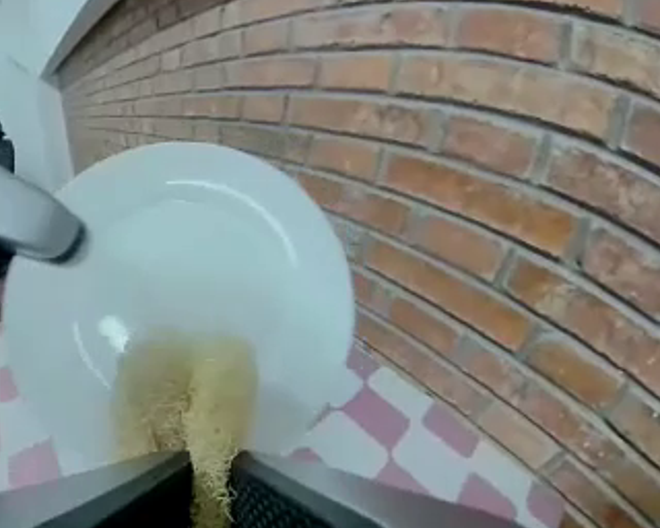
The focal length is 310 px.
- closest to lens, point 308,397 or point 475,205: point 308,397
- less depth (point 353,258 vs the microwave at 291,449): not found
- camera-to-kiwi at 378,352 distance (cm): no kiwi in view
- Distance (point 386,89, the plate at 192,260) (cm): 37.1
